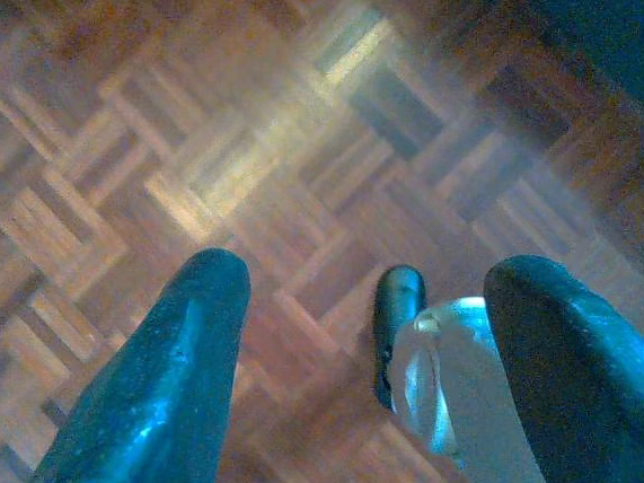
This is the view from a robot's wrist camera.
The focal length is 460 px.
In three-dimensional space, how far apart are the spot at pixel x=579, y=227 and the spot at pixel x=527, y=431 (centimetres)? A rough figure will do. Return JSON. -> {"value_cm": 63}
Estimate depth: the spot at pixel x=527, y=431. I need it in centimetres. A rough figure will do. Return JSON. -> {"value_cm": 8}
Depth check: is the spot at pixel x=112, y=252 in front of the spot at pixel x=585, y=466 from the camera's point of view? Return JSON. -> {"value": false}
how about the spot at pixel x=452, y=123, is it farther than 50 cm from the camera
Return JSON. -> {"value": true}
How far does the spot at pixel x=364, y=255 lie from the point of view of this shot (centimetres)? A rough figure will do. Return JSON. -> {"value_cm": 65}
